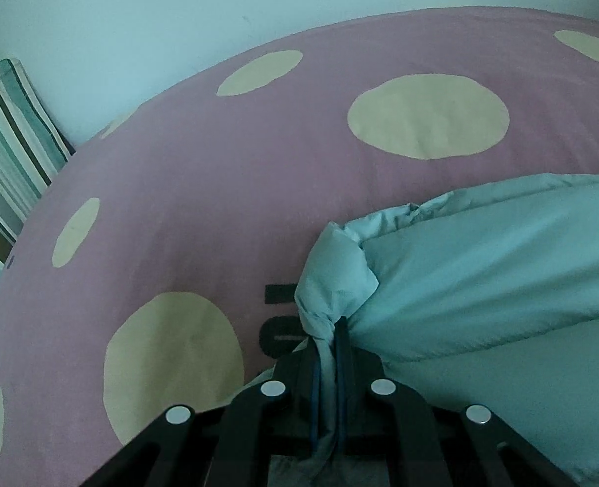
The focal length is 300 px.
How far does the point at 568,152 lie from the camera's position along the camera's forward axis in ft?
0.323

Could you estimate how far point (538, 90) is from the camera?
0.416 ft

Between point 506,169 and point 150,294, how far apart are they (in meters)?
0.187

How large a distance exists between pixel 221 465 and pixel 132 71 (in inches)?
23.81

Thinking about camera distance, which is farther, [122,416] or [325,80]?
[325,80]

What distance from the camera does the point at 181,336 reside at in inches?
5.09

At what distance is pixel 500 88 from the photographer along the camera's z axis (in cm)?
13.8

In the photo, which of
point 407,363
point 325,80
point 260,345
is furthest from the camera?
point 325,80

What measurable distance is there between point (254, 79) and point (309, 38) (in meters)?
0.101

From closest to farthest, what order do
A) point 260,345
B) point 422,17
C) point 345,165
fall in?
point 260,345 < point 345,165 < point 422,17

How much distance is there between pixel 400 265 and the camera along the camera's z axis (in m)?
0.100

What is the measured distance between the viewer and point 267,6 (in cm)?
32.5

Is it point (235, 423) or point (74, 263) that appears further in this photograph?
point (74, 263)

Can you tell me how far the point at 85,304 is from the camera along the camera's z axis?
174mm

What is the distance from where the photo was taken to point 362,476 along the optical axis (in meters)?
0.069

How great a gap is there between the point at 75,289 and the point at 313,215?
202 mm

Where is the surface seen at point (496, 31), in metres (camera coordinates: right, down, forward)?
(0.173, -0.200, 0.184)

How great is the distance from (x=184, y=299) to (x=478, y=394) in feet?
0.427

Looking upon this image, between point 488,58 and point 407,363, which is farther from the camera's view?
point 488,58

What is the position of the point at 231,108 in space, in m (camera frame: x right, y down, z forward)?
(-0.062, -0.118, 0.246)

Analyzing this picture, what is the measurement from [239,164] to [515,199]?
15.2 cm

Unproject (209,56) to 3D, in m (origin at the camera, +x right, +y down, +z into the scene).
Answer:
(-0.150, -0.296, 0.403)

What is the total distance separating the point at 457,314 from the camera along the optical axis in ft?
0.289
